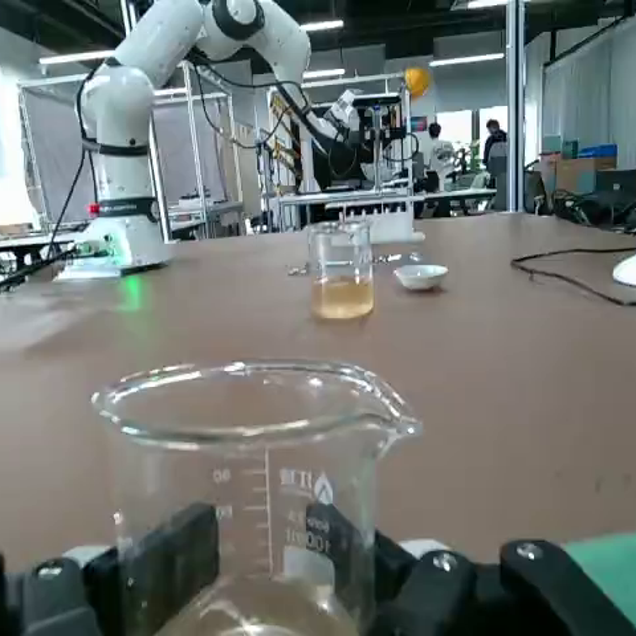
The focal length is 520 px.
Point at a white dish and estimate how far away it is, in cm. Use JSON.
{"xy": [418, 277], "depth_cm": 64.9}
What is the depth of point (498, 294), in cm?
60.9
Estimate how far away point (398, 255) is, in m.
0.981
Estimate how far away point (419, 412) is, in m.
0.326
